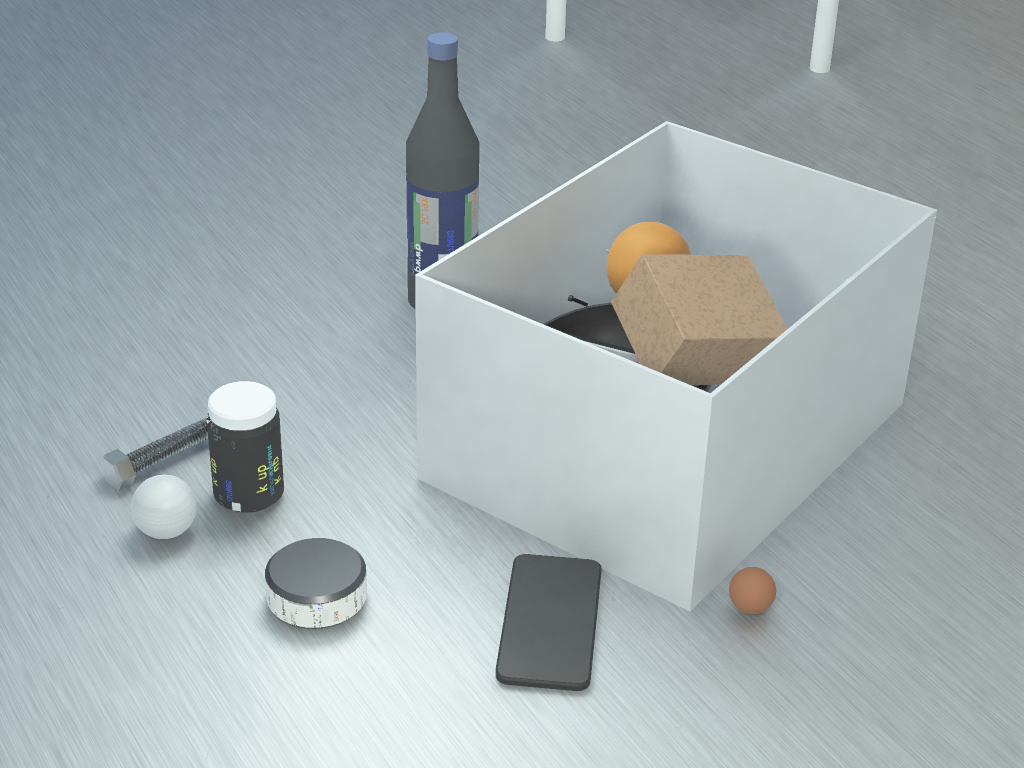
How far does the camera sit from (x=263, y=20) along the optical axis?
2539 millimetres

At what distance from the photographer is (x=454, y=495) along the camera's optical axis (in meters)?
1.604

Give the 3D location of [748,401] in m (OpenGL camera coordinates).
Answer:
(0.193, -0.014, -1.419)

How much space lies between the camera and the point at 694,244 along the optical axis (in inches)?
71.47

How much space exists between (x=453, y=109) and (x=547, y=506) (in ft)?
1.495

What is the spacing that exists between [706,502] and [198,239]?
0.815m

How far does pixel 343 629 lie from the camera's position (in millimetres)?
1451

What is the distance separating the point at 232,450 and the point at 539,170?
758 mm

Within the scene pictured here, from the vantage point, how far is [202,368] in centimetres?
177.3

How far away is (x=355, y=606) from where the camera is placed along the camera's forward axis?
145.6cm

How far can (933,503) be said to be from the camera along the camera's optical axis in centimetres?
161.2

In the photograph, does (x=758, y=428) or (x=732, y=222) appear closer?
(x=758, y=428)

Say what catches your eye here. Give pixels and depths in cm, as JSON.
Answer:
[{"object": "box", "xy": [697, 315], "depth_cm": 148.3}]

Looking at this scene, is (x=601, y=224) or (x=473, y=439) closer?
(x=473, y=439)

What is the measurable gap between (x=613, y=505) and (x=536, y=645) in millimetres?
139

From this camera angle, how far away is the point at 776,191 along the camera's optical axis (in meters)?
1.722

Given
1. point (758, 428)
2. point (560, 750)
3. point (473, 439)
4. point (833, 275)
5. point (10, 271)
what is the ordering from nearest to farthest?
point (560, 750) < point (758, 428) < point (473, 439) < point (833, 275) < point (10, 271)

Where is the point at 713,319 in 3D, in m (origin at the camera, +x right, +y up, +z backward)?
(0.172, 0.055, -1.488)
